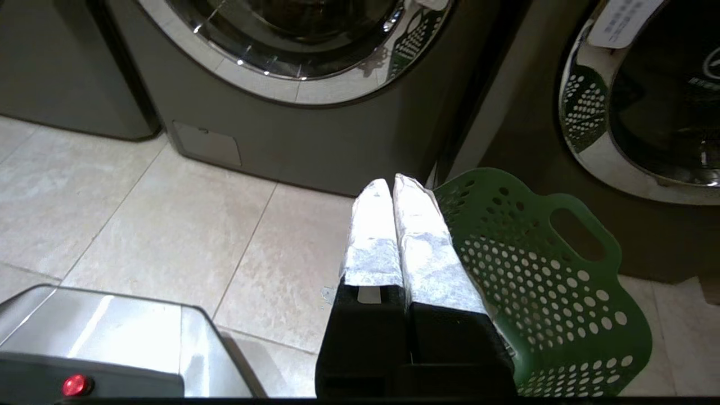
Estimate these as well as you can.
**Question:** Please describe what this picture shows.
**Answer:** The picture shows a gripper with pale-covered fingers above a light tiled floor, with a green perforated basket beside dark front-loading laundry machines and a grey object with a red button at the lower left.

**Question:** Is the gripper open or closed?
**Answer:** The gripper is closed, or very nearly so, as its fingers are together.

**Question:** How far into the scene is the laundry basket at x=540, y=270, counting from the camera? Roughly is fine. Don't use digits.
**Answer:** Seventy centimetres.

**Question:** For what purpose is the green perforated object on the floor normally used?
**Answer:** It is normally used for holding and carrying laundry.

